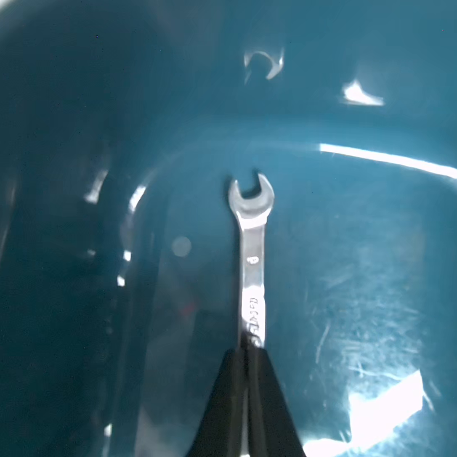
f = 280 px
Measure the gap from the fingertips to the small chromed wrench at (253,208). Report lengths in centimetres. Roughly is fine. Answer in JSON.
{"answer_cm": 5}

